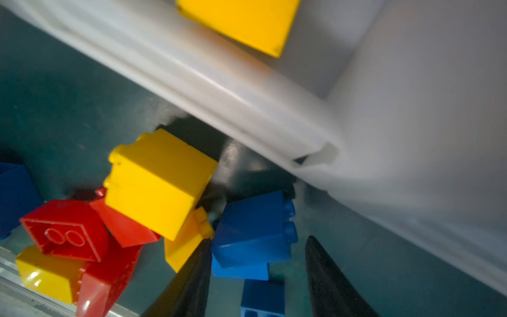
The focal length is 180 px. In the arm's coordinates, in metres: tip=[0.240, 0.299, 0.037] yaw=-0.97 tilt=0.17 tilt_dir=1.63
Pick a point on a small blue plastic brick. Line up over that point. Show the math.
Small blue plastic brick: at (256, 233)
Where the gripper would land: (251, 250)
Offset right in the image: about 0.002 m
Offset up in the image: about 0.014 m
Image right, in the arm's axes = (cos(yaw), sin(yaw)) = (cos(-0.97), sin(-0.97)) = (0.565, -0.825)
Image up, in the arm's axes = (-sin(yaw), cos(yaw)) = (0.825, 0.565)
Move = offset right * image right + offset up * image up = 0.002 * (0.565, -0.825) + 0.014 * (0.825, 0.565) = (0.013, 0.006) m
Goal = tip + move = (0.240, 0.299) + (0.013, 0.006) = (0.253, 0.305) m
Length of the move = sqrt(0.013^2 + 0.006^2) = 0.014 m
Lined up before moving (within 0.02 m)? 0.014 < 0.02, so yes
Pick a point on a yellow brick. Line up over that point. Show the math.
Yellow brick: at (196, 231)
Where the gripper would land: (251, 250)
Offset right in the image: about -0.032 m
Offset up in the image: about 0.004 m
Image right, in the arm's axes = (cos(yaw), sin(yaw)) = (cos(-0.97), sin(-0.97)) = (0.565, -0.825)
Image up, in the arm's axes = (-sin(yaw), cos(yaw)) = (0.825, 0.565)
Move = offset right * image right + offset up * image up = -0.032 * (0.565, -0.825) + 0.004 * (0.825, 0.565) = (-0.015, 0.029) m
Goal = tip + move = (0.240, 0.299) + (-0.015, 0.029) = (0.225, 0.328) m
Length of the move = sqrt((-0.015)^2 + 0.029^2) = 0.033 m
Lined up before moving (within 0.02 m)? 0.033 >= 0.02, so no
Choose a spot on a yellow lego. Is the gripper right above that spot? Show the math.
Yellow lego: at (155, 183)
Where the gripper would land: (251, 250)
Offset right in the image: about -0.042 m
Offset up in the image: about 0.039 m
Image right, in the arm's axes = (cos(yaw), sin(yaw)) = (cos(-0.97), sin(-0.97)) = (0.565, -0.825)
Image up, in the arm's axes = (-sin(yaw), cos(yaw)) = (0.825, 0.565)
Move = offset right * image right + offset up * image up = -0.042 * (0.565, -0.825) + 0.039 * (0.825, 0.565) = (0.008, 0.057) m
Goal = tip + move = (0.240, 0.299) + (0.008, 0.057) = (0.248, 0.356) m
Length of the move = sqrt(0.008^2 + 0.057^2) = 0.058 m
Lined up (within 0.02 m)? 0.058 >= 0.02, so no
